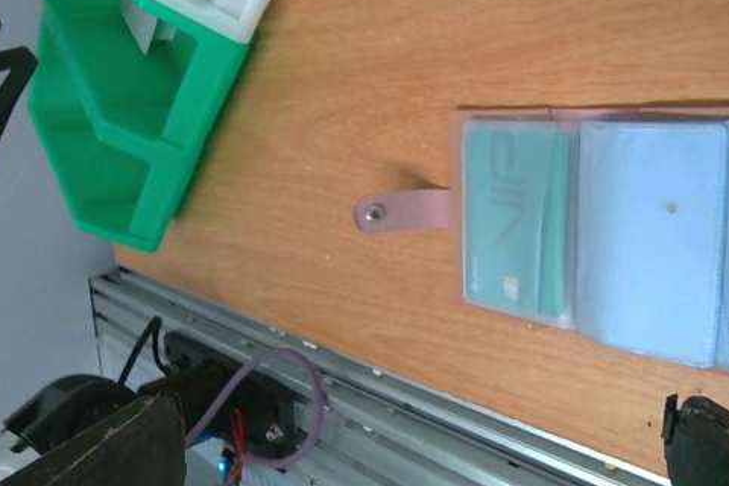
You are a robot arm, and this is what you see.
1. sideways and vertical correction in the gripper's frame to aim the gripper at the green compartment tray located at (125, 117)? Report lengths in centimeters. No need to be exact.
22 centimeters left, 5 centimeters down
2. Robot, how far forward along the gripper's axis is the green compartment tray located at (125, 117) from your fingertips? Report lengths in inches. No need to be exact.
14 inches
